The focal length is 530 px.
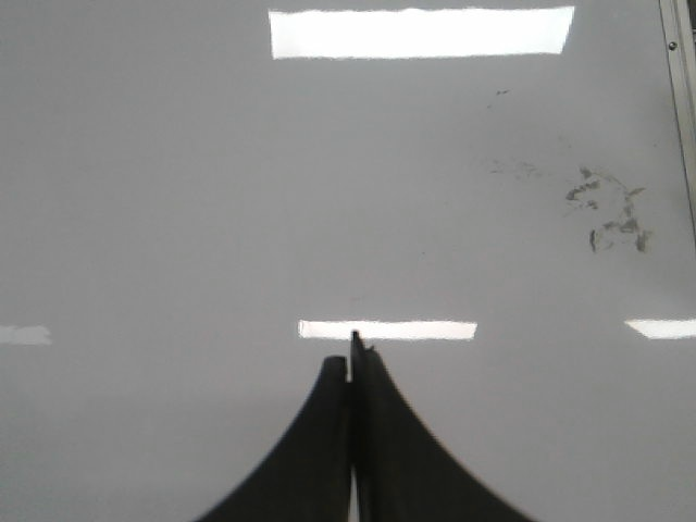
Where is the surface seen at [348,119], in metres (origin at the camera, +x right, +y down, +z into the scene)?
(0.003, -0.090, 0.372)

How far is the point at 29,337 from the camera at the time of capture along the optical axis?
1.116ft

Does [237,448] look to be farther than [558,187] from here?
No

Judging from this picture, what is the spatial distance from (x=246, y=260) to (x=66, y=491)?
172mm

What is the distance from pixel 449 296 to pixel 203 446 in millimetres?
178

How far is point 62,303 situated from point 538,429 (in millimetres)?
308

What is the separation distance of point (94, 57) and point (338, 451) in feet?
1.26

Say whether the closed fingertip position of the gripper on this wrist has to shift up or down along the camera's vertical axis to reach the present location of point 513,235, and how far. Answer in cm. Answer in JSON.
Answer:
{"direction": "up", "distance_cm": 4.1}

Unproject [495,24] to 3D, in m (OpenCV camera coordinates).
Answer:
(0.108, -0.161, 0.389)

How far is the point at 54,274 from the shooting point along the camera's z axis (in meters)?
0.35

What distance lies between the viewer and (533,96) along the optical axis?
0.38m

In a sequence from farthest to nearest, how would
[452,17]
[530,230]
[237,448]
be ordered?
[452,17] > [530,230] > [237,448]

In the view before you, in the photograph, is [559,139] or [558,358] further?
[559,139]

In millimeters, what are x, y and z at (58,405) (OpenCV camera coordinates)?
(-176, 96, 331)

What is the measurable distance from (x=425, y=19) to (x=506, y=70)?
6.9 cm

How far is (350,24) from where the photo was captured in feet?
1.27

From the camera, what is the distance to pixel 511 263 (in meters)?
0.35

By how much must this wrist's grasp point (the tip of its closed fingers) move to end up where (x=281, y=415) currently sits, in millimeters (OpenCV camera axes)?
(-42, 71, 214)

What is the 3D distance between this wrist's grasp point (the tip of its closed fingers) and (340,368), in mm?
11

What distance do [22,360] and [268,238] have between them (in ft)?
0.56

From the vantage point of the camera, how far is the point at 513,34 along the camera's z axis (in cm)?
38.7

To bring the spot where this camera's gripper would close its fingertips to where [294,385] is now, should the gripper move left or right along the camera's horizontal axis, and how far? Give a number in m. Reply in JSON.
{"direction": "left", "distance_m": 0.035}

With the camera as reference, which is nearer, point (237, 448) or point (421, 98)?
point (237, 448)

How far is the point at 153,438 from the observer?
1.075 feet

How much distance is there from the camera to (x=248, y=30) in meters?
0.39

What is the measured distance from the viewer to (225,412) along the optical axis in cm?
33.1

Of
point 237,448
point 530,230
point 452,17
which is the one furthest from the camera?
point 452,17
